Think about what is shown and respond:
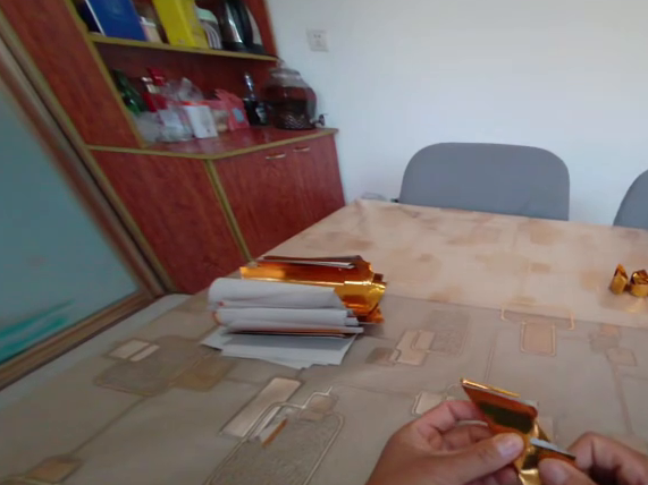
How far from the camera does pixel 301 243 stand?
644 millimetres

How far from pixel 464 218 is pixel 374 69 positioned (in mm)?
1264

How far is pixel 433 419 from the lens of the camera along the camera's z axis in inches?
9.09

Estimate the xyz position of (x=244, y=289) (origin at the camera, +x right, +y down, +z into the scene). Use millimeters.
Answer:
(-73, 64, 418)

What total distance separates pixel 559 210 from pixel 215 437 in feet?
2.67

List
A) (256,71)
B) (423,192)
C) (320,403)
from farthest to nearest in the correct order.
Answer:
(256,71) > (423,192) > (320,403)

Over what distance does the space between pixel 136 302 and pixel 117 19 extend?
1236 mm

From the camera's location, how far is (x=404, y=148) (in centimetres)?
171.7

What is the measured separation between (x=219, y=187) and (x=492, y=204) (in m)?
0.90

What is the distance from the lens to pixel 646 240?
0.52m

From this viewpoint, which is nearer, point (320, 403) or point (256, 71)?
point (320, 403)

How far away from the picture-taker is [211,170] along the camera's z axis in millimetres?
1335

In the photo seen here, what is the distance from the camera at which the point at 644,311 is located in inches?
13.64

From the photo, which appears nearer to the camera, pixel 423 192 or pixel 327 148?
pixel 423 192

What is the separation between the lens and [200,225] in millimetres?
1461

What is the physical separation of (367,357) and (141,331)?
256mm

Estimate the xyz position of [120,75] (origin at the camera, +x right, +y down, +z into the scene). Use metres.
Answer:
(-0.579, -0.692, 1.494)

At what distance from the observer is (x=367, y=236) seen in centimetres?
65.7

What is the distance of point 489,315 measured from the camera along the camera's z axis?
392mm

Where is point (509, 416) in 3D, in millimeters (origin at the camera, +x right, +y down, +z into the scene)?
(112, 150, 198)

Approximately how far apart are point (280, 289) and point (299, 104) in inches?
62.86

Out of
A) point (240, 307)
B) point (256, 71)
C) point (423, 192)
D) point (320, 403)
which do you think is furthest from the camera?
point (256, 71)
